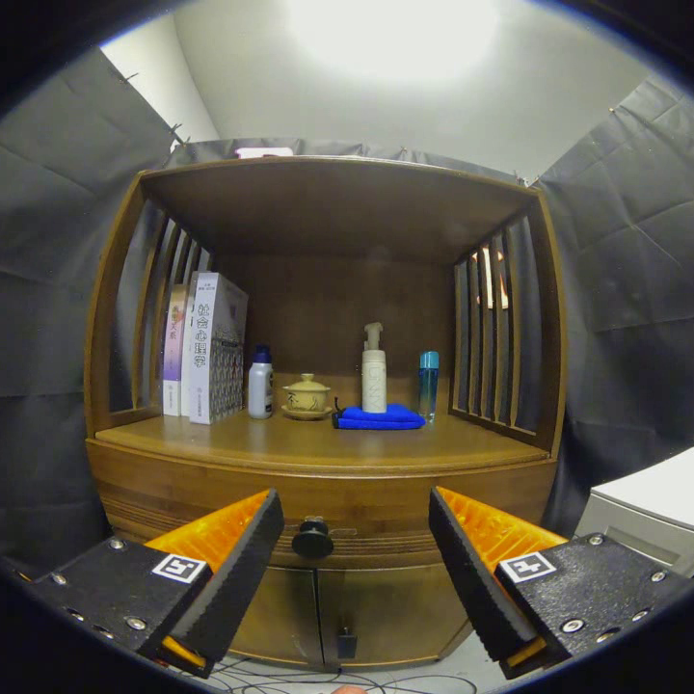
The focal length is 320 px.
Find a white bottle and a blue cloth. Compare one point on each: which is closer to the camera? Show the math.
White bottle: at (373, 355), depth ~ 54.8 cm
Blue cloth: at (390, 420), depth ~ 46.4 cm
Depths: 46.4 < 54.8
Closer: blue cloth
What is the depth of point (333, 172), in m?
0.319
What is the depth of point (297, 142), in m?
1.152
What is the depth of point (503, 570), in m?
0.061
